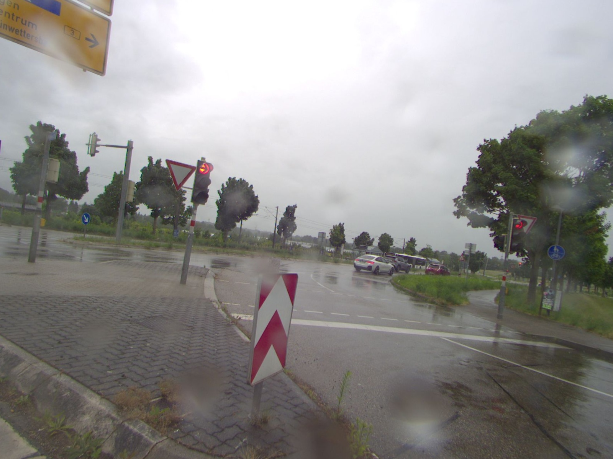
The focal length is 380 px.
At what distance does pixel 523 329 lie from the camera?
11.9 meters

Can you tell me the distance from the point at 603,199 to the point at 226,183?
134 ft

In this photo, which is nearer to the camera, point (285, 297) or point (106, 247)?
point (285, 297)

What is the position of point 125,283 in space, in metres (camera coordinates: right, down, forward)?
(-4.33, 1.24, 8.89)

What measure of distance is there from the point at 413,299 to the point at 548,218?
7.41 metres

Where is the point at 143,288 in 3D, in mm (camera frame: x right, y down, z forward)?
(-3762, 1311, 8545)

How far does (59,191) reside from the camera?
35.8 meters

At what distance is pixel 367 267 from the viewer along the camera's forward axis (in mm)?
29588

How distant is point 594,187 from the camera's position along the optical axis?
16.2m

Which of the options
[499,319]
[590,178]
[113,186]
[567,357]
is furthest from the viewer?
[113,186]

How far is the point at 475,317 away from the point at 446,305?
2.21 metres

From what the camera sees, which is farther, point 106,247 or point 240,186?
point 240,186

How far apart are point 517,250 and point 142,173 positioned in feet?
127

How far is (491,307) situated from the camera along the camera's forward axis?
17.6 meters

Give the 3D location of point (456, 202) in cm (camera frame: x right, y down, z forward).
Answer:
(834, -143, 2134)

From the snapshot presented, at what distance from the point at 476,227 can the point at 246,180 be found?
3582 cm

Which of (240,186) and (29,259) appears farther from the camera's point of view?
(240,186)

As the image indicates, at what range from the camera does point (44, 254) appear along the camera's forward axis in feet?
41.0

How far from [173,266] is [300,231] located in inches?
445

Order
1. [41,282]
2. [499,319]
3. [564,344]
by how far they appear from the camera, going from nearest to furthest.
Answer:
[41,282] → [564,344] → [499,319]

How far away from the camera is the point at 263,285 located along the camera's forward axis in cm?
1320

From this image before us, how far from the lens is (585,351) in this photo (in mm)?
9695

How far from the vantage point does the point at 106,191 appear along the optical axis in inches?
2153
